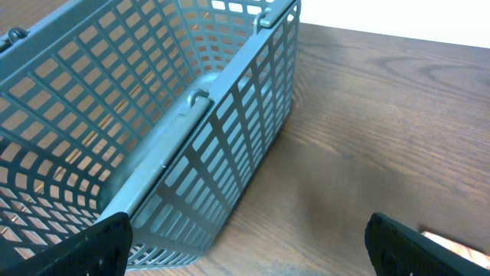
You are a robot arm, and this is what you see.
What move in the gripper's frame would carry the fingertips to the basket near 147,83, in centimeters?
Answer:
18.3 left; 3.7 down; 38.2 forward
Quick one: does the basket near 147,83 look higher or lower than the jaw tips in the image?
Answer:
higher
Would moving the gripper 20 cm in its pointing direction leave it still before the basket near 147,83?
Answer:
yes
